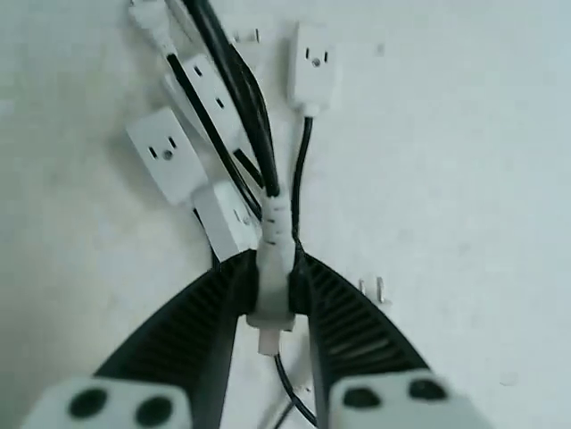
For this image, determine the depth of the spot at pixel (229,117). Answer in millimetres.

234 millimetres

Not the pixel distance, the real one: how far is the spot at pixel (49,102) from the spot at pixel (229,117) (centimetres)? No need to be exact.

10 centimetres

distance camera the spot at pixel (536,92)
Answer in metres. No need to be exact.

0.31 metres

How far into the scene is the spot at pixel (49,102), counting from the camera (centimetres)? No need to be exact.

23 centimetres

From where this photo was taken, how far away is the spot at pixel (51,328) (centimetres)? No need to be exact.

21 centimetres

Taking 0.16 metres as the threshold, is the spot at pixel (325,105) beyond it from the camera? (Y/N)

Y

